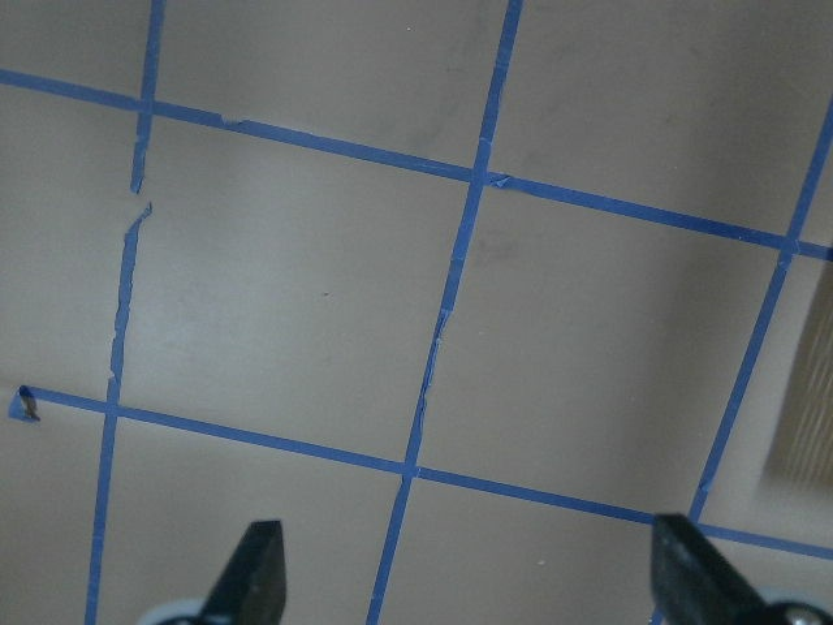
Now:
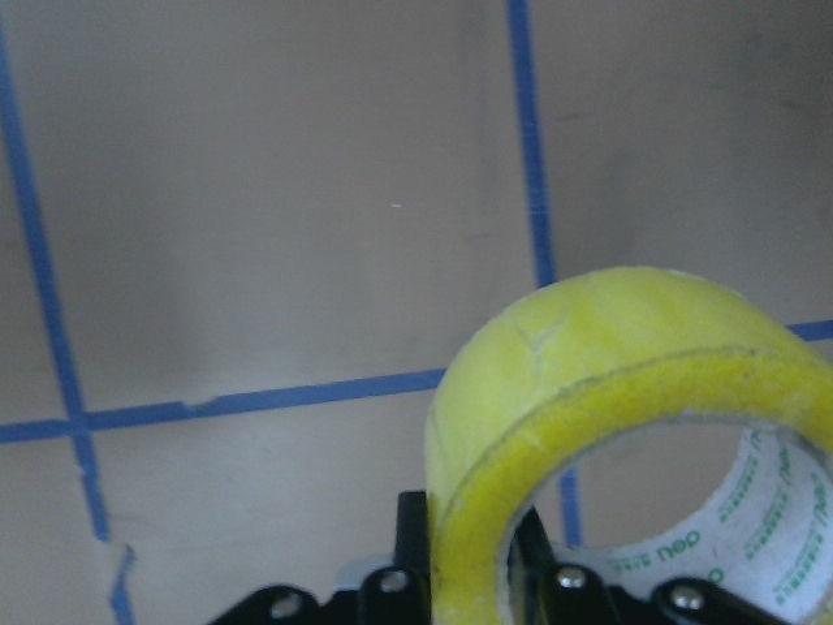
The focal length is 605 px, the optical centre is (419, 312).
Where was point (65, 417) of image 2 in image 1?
[139, 98]
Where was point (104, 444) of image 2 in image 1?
[158, 127]
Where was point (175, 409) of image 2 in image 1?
[213, 118]
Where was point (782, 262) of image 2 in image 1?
[653, 161]
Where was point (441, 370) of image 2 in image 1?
[400, 154]
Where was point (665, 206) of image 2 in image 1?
[587, 93]
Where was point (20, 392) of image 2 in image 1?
[114, 69]
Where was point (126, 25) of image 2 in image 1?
out of view
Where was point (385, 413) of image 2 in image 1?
[353, 172]
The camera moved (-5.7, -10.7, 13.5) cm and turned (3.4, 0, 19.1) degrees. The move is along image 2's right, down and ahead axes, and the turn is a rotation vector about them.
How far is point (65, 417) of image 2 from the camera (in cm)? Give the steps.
Match in image 1: (139, 98)
Lens distortion: small
Without the rotation = (139, 98) rotated by (-3.4, 0, -19.1) degrees = (95, 238)
Disparity in y = 238 - 417 = -179 px
Pixels from centre = 238 - 312 = -74 px
Depth = (focal length * move down - pixels from centre * move ahead) / disparity = (605 * (-10.7) - (-74) * 13.5) / (-179) = (-6473.5 - (-999)) / (-179) = -5474.5 / (-179) = 30.6 cm
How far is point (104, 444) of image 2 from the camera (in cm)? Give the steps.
Match in image 1: (158, 127)
Lens distortion: small
Without the rotation = (158, 127) rotated by (-3.4, 0, -19.1) degrees = (121, 259)
Disparity in y = 259 - 444 = -185 px
Pixels from centre = 259 - 312 = -53 px
Depth = (focal length * move down - pixels from centre * move ahead) / disparity = (605 * (-10.7) - (-53) * 13.5) / (-185) = (-6473.5 - (-715.5)) / (-185) = -5758 / (-185) = 31.1 cm
